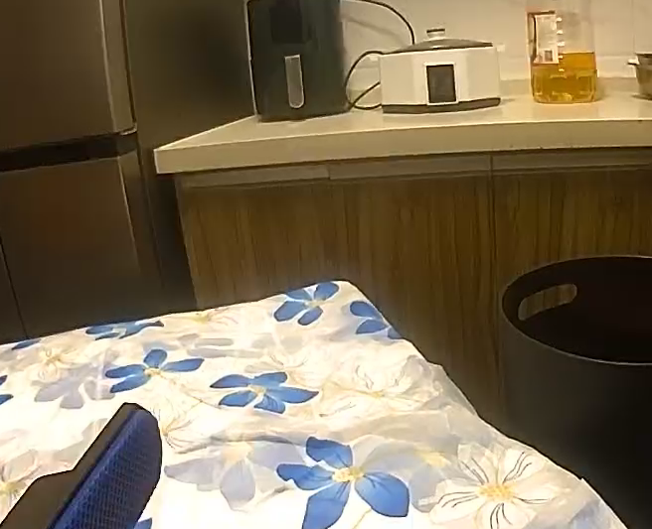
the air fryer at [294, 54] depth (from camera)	1.34 m
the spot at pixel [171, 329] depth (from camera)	0.73 m
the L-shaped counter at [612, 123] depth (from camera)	0.94 m
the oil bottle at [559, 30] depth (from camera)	1.22 m
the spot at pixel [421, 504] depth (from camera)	0.39 m
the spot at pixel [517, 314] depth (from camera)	0.55 m
